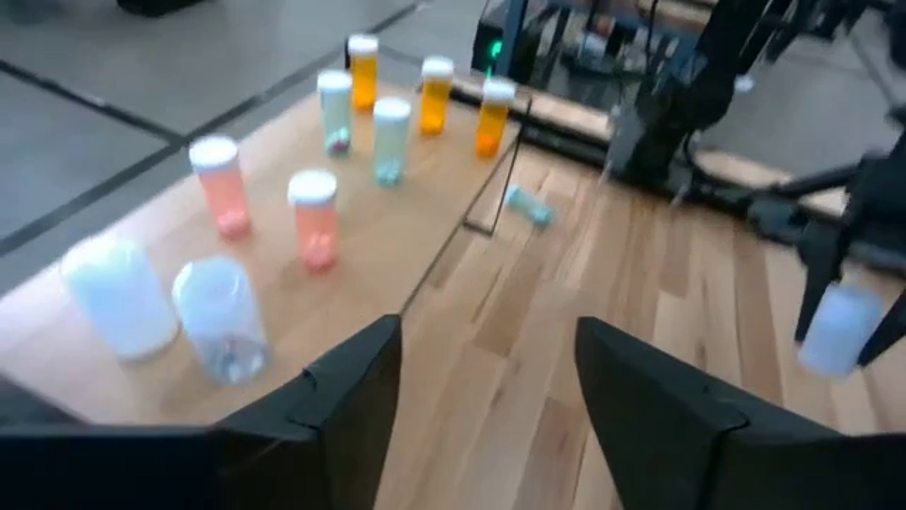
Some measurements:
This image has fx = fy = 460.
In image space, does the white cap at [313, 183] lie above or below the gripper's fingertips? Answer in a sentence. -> The white cap at [313, 183] appears above the gripper's fingertips in the image.
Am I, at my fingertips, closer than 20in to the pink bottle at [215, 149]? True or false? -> True
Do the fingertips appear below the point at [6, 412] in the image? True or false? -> False.
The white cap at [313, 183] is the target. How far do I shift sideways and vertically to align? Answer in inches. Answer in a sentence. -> Go 3.6in left and 0.3in up.
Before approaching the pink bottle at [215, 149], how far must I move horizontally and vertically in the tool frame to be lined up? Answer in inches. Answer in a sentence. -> Move the gripper 6.0in left and 1.0in up.
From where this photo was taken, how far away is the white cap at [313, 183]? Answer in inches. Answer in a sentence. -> The white cap at [313, 183] sits about 10.2in away.
